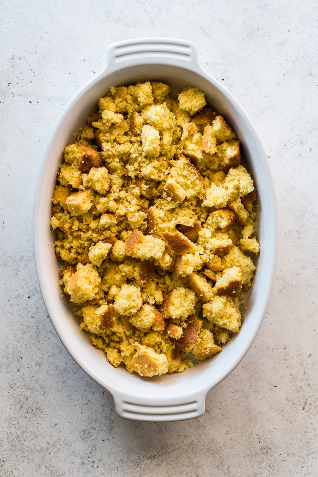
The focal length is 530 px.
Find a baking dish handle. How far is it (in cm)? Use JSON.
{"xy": [160, 407], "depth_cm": 50.4}
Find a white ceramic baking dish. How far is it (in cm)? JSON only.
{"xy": [59, 310], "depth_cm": 51.1}
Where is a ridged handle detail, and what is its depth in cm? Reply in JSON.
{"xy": [151, 52], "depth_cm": 49.7}
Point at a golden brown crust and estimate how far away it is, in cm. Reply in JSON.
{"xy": [189, 334], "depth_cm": 51.0}
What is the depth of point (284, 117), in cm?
57.7
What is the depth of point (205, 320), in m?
0.53
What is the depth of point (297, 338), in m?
0.59
